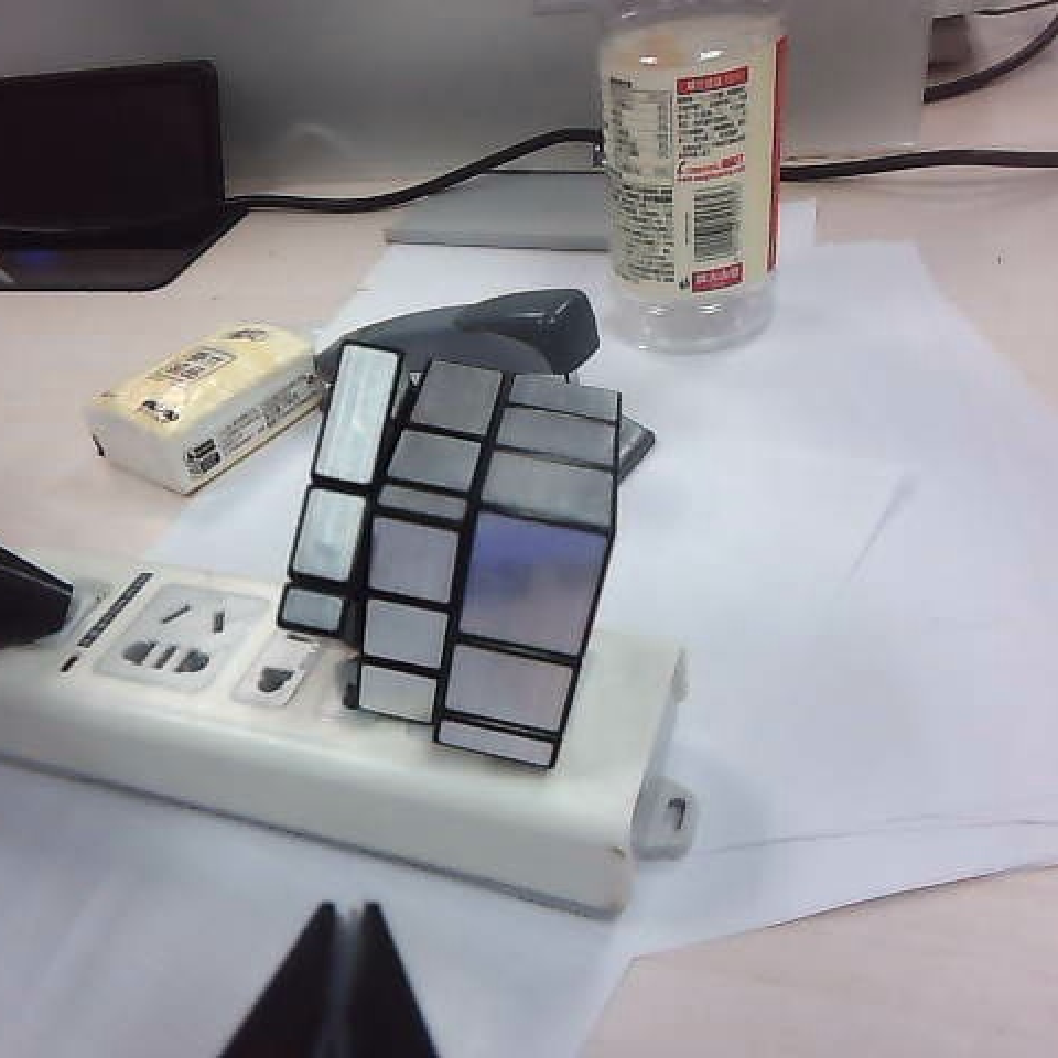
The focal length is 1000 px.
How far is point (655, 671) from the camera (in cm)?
22.2
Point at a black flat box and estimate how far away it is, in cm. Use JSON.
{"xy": [78, 144], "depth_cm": 62.3}
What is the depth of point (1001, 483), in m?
0.305
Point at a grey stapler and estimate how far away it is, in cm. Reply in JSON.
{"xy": [483, 331], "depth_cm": 33.4}
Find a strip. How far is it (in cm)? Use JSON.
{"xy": [276, 739], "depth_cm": 22.4}
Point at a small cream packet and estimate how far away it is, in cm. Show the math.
Pixel: (203, 397)
Edges: (109, 462), (311, 354)
Span in the image = √((311 − 109)² + (462 − 354)²) = 229 px
Actual span ≈ 8.9 cm
Distance = focal length × actual span / span in the image = 1000 × 8.9 / 229 = 38.9 cm
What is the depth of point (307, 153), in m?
0.626
